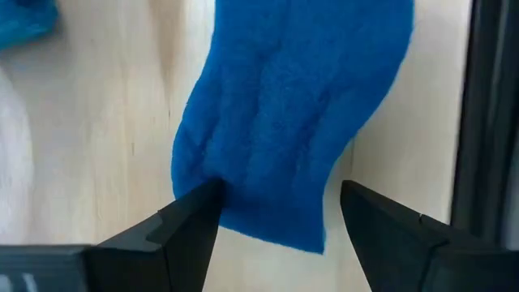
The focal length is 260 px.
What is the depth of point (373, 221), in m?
0.082
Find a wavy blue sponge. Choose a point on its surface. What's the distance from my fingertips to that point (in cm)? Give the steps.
Where the fingertips would meet: pixel (285, 194), depth ≈ 11.0 cm
Wavy blue sponge: pixel (283, 113), depth ≈ 9.4 cm
Ahead = object depth - fingertip depth = 9.4 - 11.0 = -1.6 cm
Right of the fingertips ≈ -0.2 cm
Down from the fingertips ≈ -3.1 cm
Total distance = √(ahead² + right² + down²) = √((-1.6)² + (-0.2)² + (-3.1)²) = 3.5 cm
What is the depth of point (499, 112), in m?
0.108
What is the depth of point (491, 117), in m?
0.109
